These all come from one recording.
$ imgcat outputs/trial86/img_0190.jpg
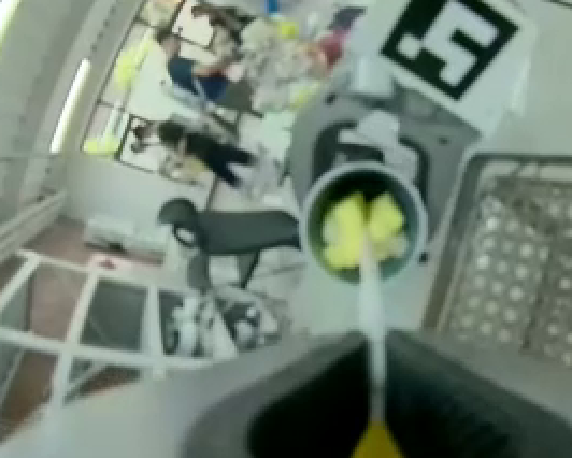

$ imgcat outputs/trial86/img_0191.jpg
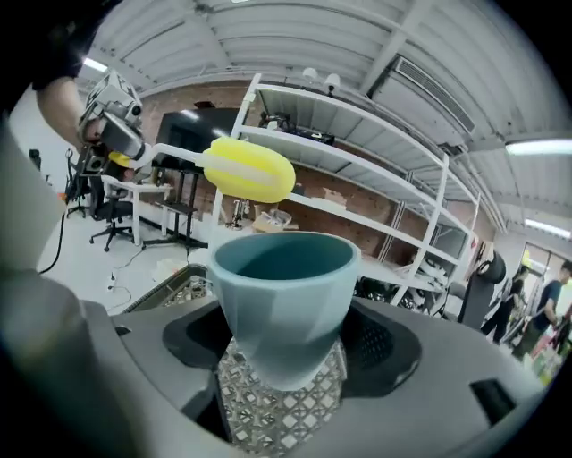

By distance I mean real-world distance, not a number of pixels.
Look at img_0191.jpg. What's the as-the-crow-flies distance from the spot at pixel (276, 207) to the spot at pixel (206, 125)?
110 centimeters
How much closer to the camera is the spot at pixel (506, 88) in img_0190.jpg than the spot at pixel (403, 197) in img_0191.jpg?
109 centimeters
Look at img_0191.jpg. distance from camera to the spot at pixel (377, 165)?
143 centimeters
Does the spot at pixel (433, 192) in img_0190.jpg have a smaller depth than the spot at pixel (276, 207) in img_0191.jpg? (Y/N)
Y
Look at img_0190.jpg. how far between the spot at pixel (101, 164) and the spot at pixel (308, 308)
469 centimeters
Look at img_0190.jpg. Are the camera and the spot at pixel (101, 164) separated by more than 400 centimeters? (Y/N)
Y
